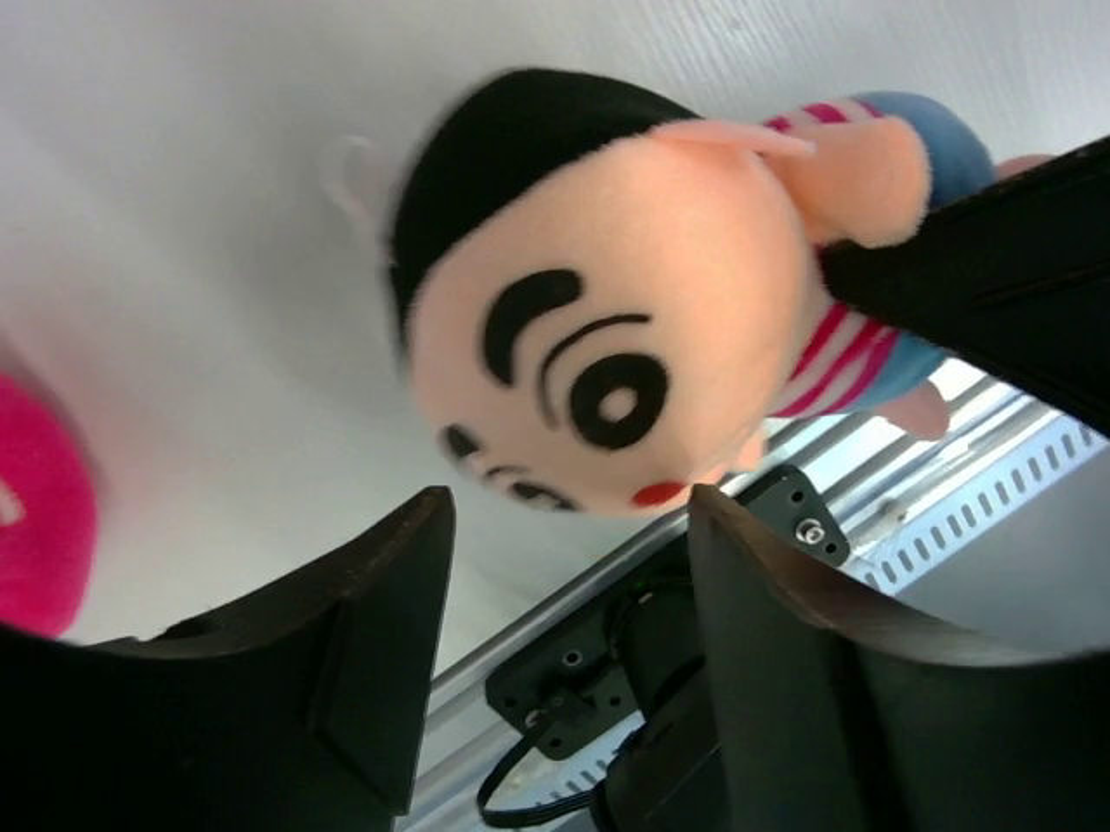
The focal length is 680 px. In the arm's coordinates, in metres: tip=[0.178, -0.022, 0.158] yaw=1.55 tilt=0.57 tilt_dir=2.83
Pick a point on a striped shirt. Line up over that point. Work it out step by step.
Striped shirt: pixel (850, 347)
Going straight down, the gripper lands at: (566, 498)
Offset right in the image ≈ 0.076 m
Offset up in the image ≈ 0.028 m
Image right, in the arm's axes = (cos(yaw), sin(yaw)) = (cos(1.55), sin(1.55)) = (0.021, 1.000)
Image up, in the arm's axes = (-sin(yaw), cos(yaw)) = (-1.000, 0.021)
Move = offset right × image right + offset up × image up = 0.076 × (0.021, 1.000) + 0.028 × (-1.000, 0.021) = (-0.026, 0.077) m
Target = tip + move = (0.178, -0.022) + (-0.026, 0.077) = (0.152, 0.055) m
Distance to move = √((-0.026)² + 0.077²) = 0.081 m
Already lined up (within 0.02 m)? 0.081 ≥ 0.02, so no
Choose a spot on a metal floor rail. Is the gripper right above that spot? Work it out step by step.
Metal floor rail: pixel (911, 501)
Going straight down, the gripper lands at: (566, 498)
Offset right in the image ≈ 0.213 m
Offset up in the image ≈ -0.095 m
Image right, in the arm's axes = (cos(yaw), sin(yaw)) = (cos(1.55), sin(1.55)) = (0.021, 1.000)
Image up, in the arm's axes = (-sin(yaw), cos(yaw)) = (-1.000, 0.021)
Move = offset right × image right + offset up × image up = 0.213 × (0.021, 1.000) + (-0.095) × (-1.000, 0.021) = (0.099, 0.211) m
Target = tip + move = (0.178, -0.022) + (0.099, 0.211) = (0.277, 0.189) m
Distance to move = √(0.099² + 0.211²) = 0.233 m
Lined up (within 0.02 m)? 0.233 ≥ 0.02, so no
